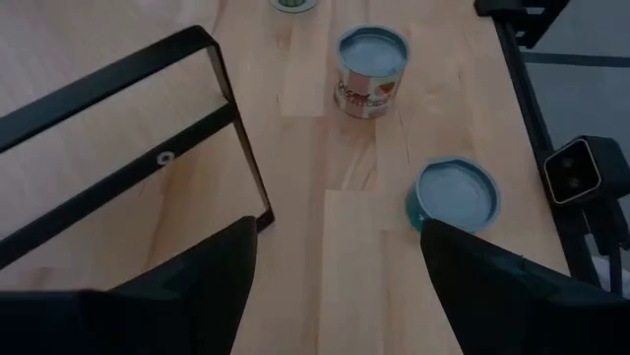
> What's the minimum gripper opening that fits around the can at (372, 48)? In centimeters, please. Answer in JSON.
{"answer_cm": 5.5}
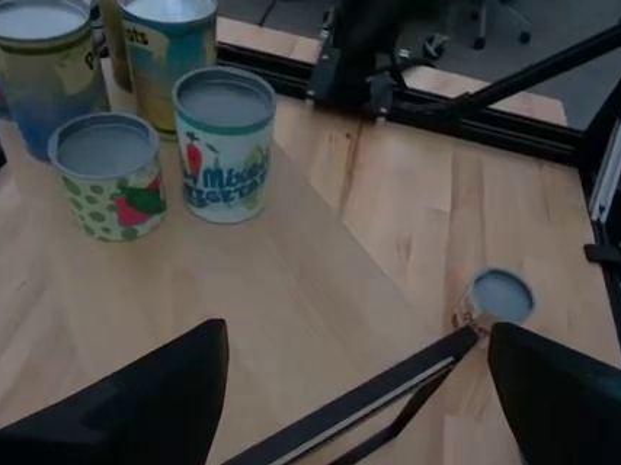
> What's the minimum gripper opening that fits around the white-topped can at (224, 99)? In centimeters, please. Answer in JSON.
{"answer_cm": 5.8}
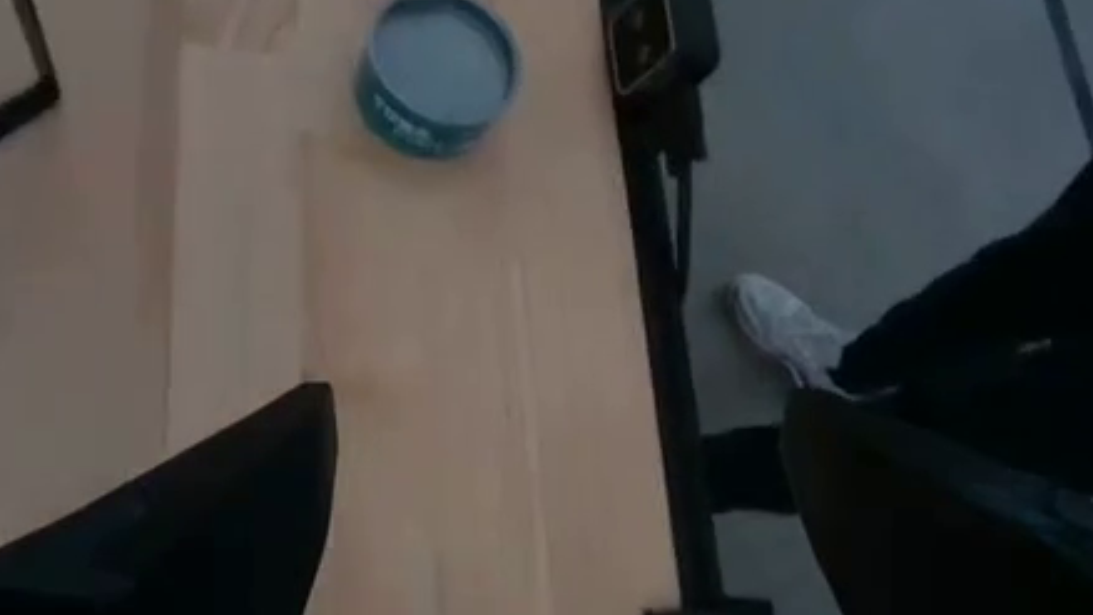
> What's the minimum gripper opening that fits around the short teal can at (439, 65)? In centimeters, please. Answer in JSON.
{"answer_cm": 6.1}
